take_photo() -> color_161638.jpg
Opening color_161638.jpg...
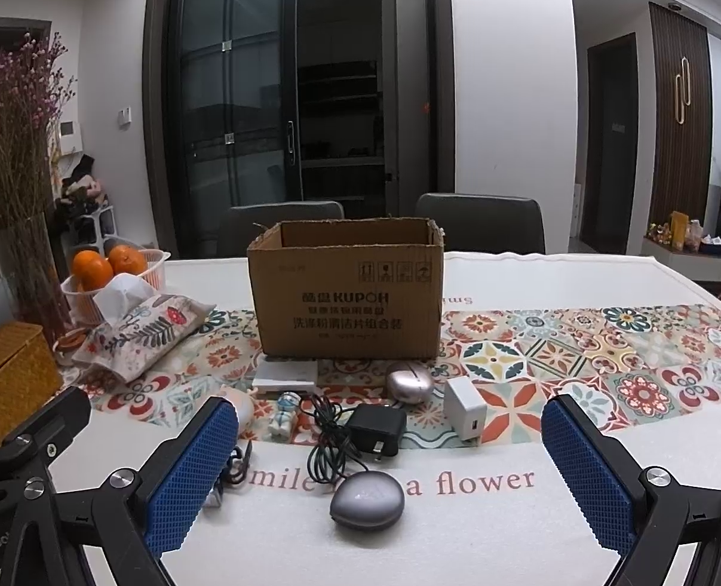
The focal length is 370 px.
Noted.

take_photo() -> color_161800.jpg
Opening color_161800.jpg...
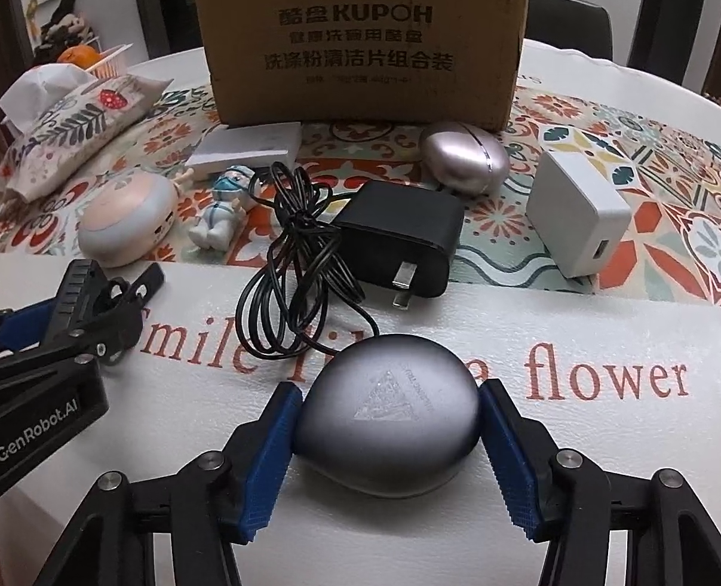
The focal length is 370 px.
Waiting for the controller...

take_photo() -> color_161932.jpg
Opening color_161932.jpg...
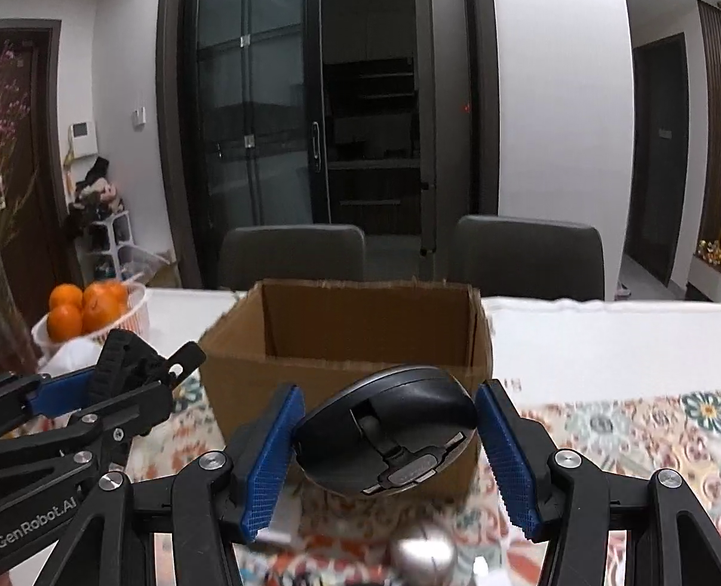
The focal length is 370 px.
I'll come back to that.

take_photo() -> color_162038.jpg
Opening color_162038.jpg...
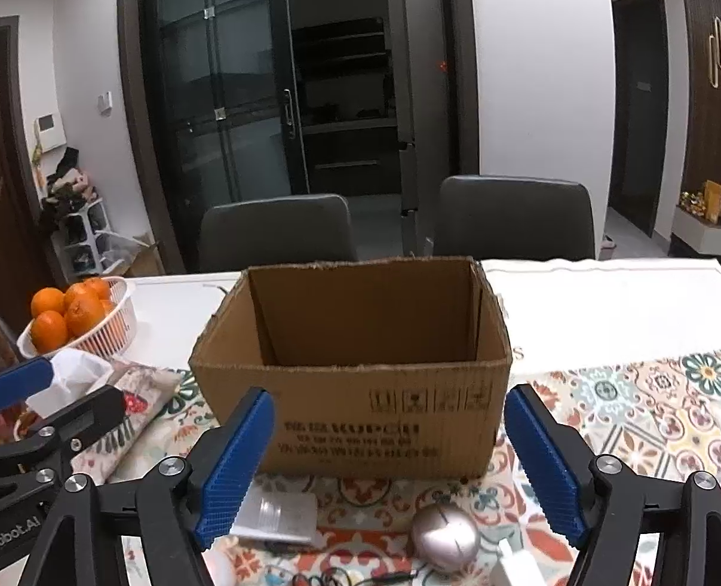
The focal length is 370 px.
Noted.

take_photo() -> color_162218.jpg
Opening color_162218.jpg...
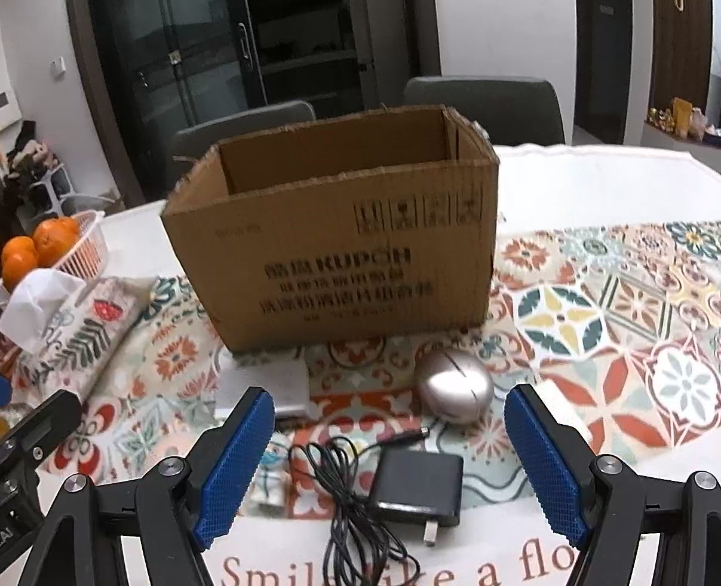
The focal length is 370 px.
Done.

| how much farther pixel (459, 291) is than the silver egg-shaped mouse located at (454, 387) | 38 mm |
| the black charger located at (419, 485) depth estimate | 183 mm |
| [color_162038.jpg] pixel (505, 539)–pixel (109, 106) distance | 2051 mm |
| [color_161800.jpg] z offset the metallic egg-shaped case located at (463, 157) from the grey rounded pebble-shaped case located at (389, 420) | 86 mm |
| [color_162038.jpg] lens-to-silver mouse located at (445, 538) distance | 223 mm |
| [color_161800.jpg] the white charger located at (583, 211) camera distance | 134 mm |
